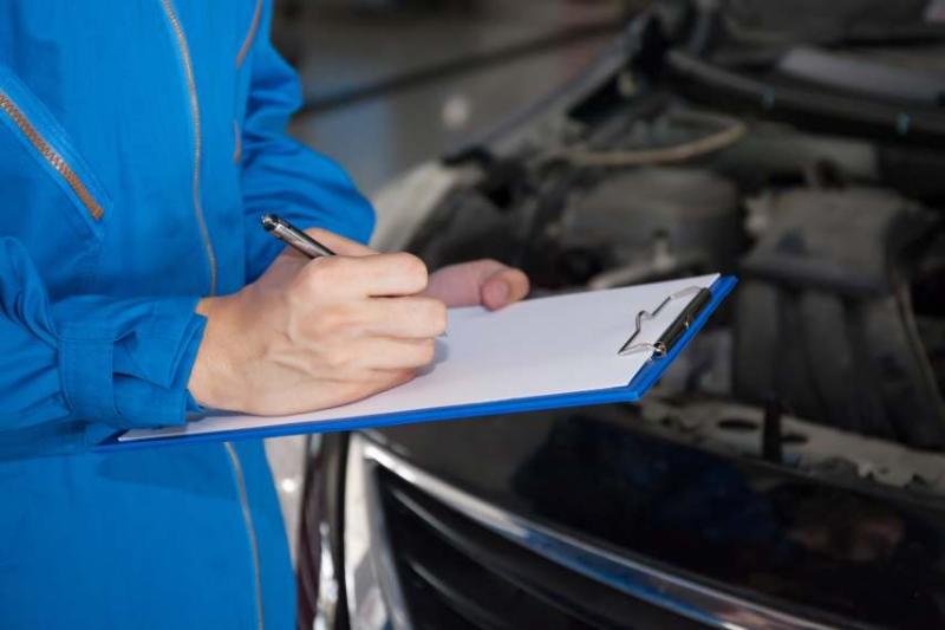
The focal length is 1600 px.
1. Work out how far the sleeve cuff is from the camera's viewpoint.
71.0 cm
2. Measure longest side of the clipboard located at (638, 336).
29.7 cm
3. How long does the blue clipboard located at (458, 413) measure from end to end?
28.0 cm
